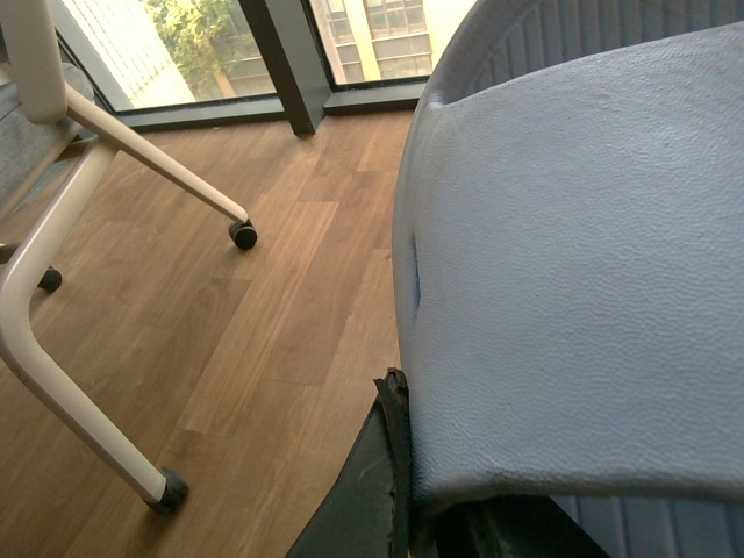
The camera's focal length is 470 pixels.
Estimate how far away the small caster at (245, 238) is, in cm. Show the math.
Actual span: about 5.6 cm
Opposite edges: (238, 223), (250, 248)
Apparent span = sqrt((250 - 238)^2 + (248 - 223)^2) = 28 px
Distance from the camera = focal length * actual span / apparent span = 470 * 5.6 / 28 = 94.0 cm
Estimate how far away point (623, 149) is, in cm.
6.5
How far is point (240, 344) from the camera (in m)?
0.789
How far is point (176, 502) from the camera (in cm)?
62.5
